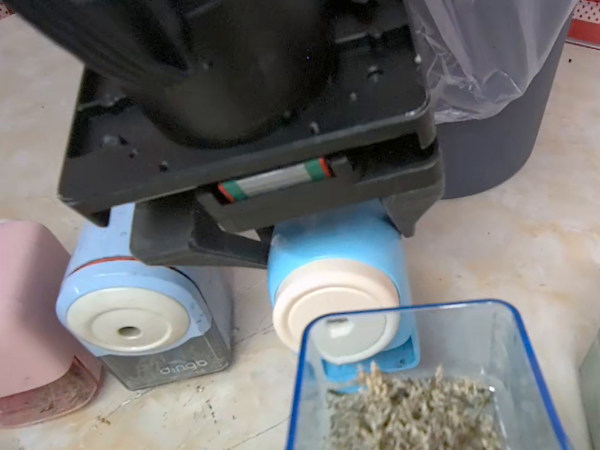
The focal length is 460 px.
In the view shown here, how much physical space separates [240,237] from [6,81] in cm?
46.9

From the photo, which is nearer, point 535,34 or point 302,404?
point 302,404

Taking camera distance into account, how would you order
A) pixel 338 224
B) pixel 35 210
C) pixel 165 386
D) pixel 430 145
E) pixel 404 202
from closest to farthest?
pixel 430 145
pixel 404 202
pixel 338 224
pixel 165 386
pixel 35 210

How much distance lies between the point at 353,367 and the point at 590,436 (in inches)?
7.14

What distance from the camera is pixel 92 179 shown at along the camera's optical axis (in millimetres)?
151

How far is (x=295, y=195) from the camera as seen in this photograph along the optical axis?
14.5cm

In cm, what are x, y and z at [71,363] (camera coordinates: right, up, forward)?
(-11.0, -6.7, 26.9)

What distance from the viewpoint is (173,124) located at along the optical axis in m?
0.135

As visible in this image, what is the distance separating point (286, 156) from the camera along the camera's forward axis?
13.1 cm

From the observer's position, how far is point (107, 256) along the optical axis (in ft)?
0.772

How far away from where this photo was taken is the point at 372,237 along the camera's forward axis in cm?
17.8

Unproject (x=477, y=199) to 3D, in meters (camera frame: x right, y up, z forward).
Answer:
(0.143, 0.020, 0.348)

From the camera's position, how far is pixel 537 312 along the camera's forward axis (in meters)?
0.269

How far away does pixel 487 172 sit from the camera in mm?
340

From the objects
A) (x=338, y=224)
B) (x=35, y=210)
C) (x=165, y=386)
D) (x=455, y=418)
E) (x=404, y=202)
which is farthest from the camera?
(x=35, y=210)

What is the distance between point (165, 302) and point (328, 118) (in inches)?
5.42

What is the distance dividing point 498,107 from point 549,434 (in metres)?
0.217

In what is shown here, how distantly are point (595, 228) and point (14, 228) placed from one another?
1.182 feet

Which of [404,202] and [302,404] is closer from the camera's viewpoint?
[302,404]

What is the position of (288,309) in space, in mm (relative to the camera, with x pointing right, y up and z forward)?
(-3, -29, 173)

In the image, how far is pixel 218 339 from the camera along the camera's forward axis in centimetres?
26.5

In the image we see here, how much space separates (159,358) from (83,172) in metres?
0.133

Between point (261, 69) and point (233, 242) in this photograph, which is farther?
point (233, 242)
